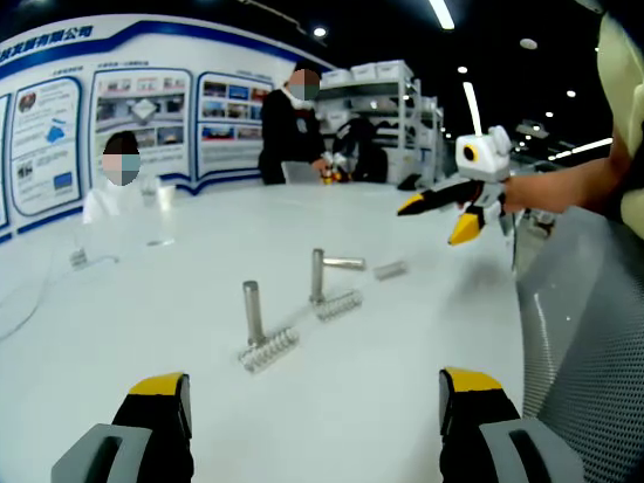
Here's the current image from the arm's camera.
Question: What's the range from the camera to pixel (225,97)? Roughly is fine.
Answer: 2.1 meters

Question: How much further from the camera does pixel (242,85) appear to be than pixel (431,291)? Roughly is fine.
Answer: 1.9 meters

Question: Camera-wise, pixel (205,246) or pixel (356,357), which is closer?
Answer: pixel (356,357)

Question: I'd like the distance from the camera to pixel (247,82). Roughly is fine.
Answer: 2.2 meters

Question: how far away is pixel (431,291) from pixel (205,246)
Roughly is fine.
Answer: 0.4 meters

Question: Looking at this photo, what's the depth of pixel (225,117)? Roughly is fine.
Answer: 2.1 meters

Question: how far is pixel (225,117) from pixel (356,357) in real life
Roughly is fine.
Answer: 2.6 meters

